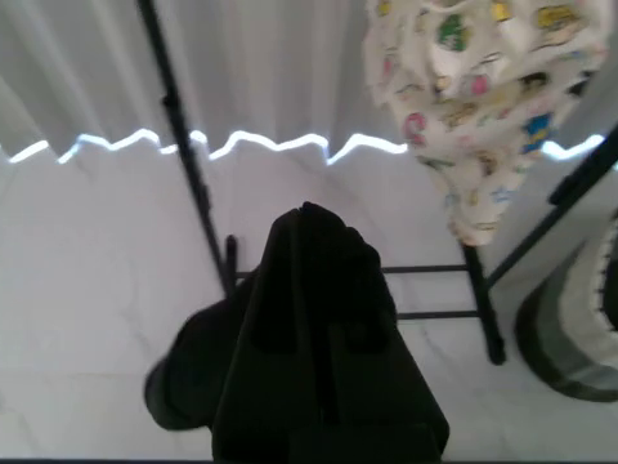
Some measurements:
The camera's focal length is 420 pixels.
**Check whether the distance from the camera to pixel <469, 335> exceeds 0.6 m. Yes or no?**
yes

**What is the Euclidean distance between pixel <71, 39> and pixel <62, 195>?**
about 0.50 m

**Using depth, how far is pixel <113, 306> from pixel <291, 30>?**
about 0.98 m

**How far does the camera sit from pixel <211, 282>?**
about 1.25 m

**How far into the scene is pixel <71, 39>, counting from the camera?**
about 1.18 m

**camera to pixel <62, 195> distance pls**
about 1.36 m

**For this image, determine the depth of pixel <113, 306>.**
about 1.19 m

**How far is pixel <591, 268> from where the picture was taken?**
about 0.85 m

